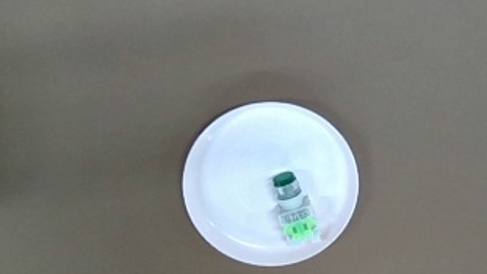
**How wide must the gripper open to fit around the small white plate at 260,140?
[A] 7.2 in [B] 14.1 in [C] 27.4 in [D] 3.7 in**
A

